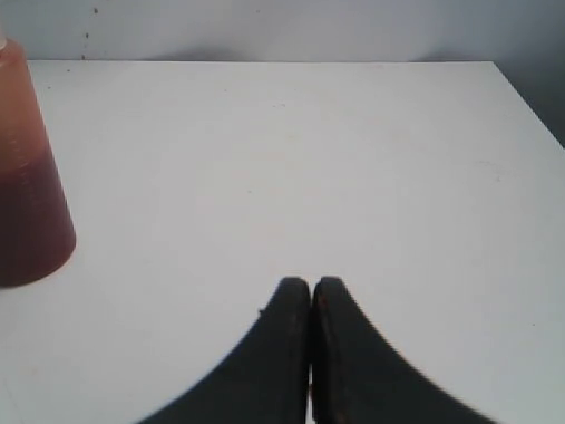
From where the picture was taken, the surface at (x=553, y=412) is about 293 millimeters away.
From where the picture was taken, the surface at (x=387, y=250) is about 401 millimeters away.
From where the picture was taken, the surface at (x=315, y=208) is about 446 millimeters away.
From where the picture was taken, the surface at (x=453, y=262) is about 391 millimeters away.
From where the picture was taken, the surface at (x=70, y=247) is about 398 millimeters away.
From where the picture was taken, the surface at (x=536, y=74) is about 704 millimeters away.
